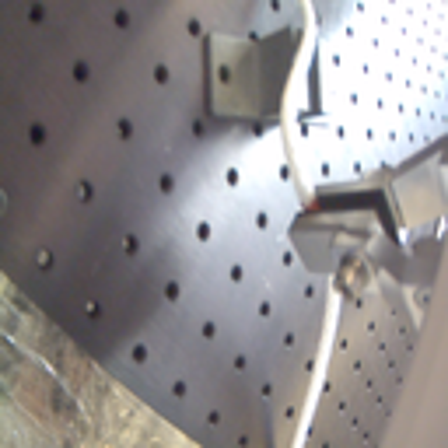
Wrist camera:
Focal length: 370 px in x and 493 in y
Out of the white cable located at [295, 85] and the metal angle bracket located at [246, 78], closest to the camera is the white cable.
